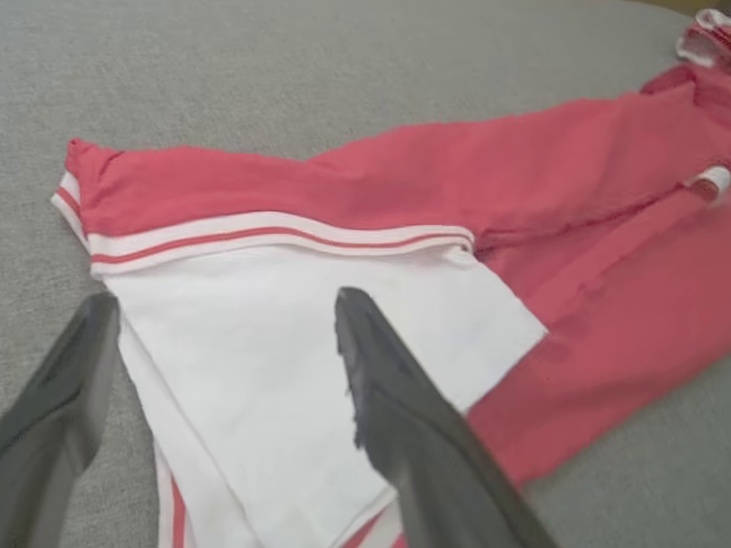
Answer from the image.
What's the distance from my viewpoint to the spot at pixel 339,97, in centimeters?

31.3 cm.

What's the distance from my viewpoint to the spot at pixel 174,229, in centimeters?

20.1 cm.

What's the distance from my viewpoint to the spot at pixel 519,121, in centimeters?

33.3 cm.

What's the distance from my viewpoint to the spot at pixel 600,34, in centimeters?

51.0 cm.

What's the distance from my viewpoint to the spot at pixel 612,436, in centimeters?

26.2 cm.

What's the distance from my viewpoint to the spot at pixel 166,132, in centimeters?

25.0 cm.

